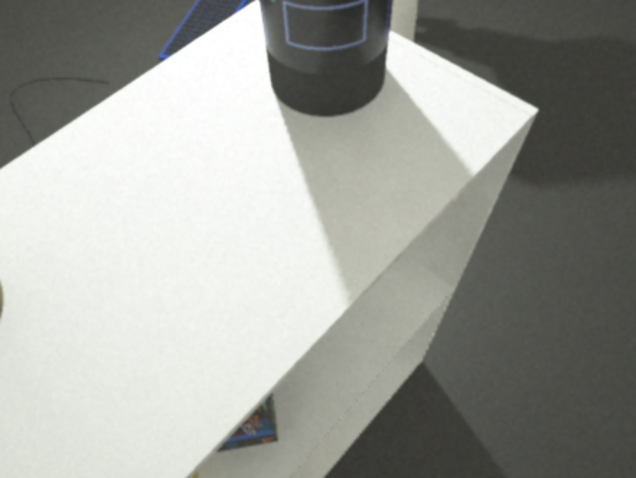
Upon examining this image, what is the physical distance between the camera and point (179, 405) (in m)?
0.270

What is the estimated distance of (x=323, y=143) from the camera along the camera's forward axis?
35.4 centimetres

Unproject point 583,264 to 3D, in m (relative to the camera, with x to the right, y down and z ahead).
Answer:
(0.474, 0.045, 0.945)

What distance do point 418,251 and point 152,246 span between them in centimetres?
36.6

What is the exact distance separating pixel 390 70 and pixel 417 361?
58.2 centimetres

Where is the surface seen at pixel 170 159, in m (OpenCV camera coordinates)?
(-0.101, -0.055, 0.351)

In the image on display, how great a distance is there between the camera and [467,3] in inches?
52.12

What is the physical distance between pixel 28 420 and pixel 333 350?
13.87 inches

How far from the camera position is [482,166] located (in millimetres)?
341

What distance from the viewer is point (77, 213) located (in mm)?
331

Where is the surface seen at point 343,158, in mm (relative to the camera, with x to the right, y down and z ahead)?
(17, -55, 348)

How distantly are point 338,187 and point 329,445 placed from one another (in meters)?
0.577

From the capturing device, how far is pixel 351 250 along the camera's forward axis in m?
0.312

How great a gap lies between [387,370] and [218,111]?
59.8 cm

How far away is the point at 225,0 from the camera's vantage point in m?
1.338

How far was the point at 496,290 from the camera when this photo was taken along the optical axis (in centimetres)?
92.5

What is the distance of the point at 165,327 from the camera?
0.956ft
